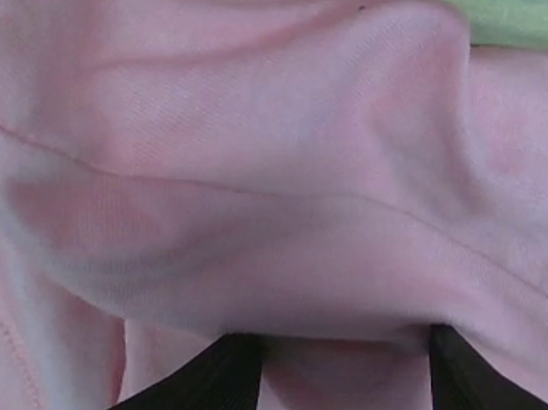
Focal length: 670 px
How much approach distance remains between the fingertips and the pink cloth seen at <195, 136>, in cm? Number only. 1.8
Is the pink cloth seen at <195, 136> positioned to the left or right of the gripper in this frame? left
